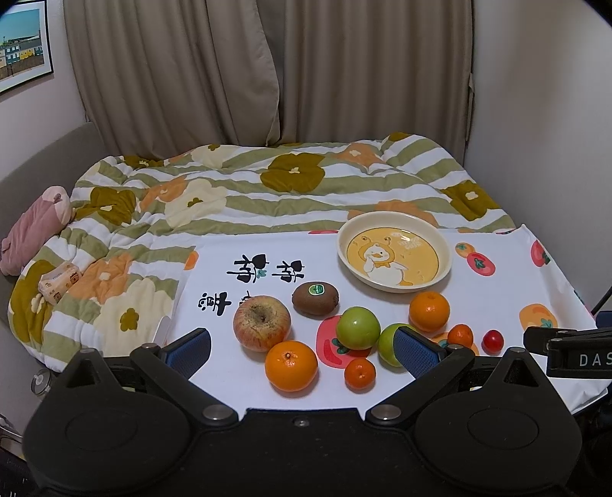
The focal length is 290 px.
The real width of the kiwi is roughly 0.067 m.
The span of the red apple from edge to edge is 0.072 m.
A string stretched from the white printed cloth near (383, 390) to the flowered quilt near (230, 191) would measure 0.915 m.
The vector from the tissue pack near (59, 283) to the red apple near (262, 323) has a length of 0.778 m.
